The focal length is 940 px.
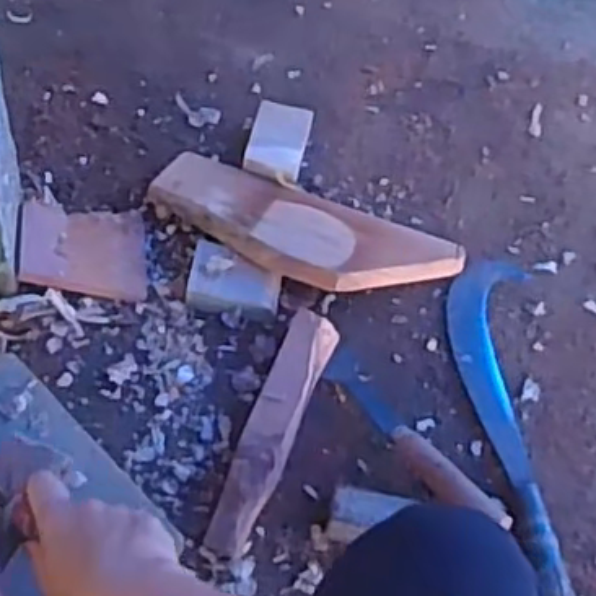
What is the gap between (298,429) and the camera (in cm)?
98.7

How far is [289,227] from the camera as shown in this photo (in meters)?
1.045

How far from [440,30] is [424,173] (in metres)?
0.262

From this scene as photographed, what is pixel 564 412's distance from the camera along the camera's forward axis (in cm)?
104.7

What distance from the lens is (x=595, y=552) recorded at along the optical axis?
3.213 ft

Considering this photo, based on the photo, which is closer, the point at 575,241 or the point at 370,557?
the point at 370,557

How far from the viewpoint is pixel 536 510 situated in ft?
3.144

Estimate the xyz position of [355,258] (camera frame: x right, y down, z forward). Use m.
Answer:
(0.060, -0.044, 1.045)

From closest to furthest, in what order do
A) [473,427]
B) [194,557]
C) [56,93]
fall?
[194,557]
[473,427]
[56,93]

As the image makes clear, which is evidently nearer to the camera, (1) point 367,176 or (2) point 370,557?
(2) point 370,557

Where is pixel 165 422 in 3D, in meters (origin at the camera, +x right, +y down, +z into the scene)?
(-0.139, 0.130, 0.971)

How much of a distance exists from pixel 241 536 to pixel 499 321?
1.284 ft

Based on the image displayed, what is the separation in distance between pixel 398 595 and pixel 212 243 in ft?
1.769

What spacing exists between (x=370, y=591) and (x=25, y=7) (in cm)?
95.2

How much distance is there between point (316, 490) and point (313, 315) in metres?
0.186

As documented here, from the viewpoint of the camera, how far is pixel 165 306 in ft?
3.385

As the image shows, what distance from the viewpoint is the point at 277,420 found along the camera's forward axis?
3.099ft

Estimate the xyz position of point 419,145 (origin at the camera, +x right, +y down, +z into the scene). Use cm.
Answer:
(14.9, -19.2, 121.8)

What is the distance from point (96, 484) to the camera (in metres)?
0.802

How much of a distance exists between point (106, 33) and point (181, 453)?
61.0 cm

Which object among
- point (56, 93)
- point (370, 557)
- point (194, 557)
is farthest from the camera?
point (56, 93)

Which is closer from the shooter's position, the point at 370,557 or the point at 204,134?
the point at 370,557

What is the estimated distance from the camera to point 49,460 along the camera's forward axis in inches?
25.49
